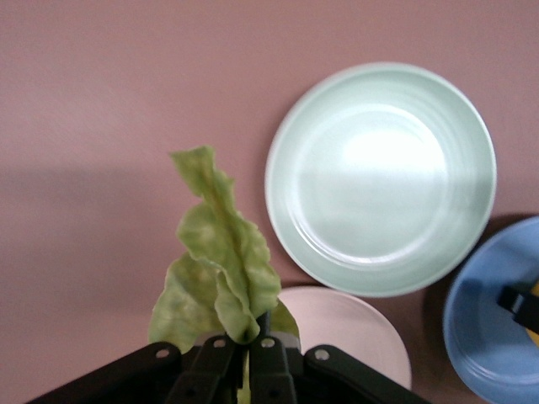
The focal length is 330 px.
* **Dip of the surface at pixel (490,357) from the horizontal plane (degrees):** 7
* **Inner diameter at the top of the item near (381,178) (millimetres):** 191
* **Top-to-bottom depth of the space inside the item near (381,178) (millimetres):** 21
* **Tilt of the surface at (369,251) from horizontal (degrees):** 4
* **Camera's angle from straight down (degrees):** 8
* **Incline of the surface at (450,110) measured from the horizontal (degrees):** 34
